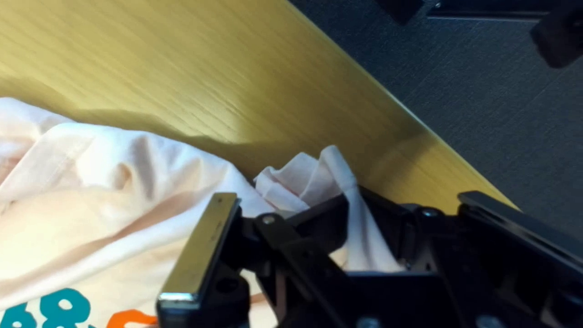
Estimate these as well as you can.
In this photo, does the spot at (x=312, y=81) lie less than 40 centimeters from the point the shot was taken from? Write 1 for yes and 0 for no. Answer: 1
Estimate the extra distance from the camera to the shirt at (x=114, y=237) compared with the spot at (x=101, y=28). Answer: Approximately 3.7 centimeters
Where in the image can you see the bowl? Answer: Not visible
